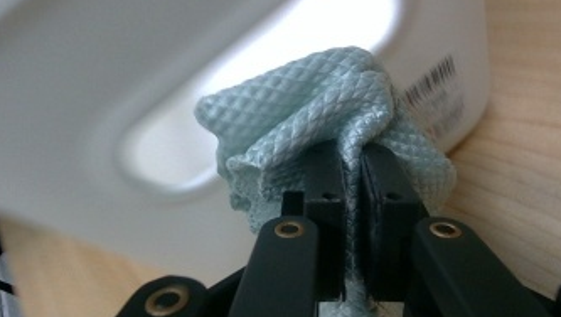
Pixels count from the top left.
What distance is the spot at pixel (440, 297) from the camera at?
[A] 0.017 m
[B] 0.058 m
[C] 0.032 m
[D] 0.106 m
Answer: B
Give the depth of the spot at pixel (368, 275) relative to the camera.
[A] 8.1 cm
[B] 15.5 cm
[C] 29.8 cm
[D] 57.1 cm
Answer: A
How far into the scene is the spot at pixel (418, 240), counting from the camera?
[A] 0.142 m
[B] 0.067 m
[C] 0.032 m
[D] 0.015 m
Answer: B
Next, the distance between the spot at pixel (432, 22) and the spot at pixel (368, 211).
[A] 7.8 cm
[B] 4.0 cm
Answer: A
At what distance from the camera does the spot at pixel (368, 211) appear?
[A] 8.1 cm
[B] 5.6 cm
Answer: A
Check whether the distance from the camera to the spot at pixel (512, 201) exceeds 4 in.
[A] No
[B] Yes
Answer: B
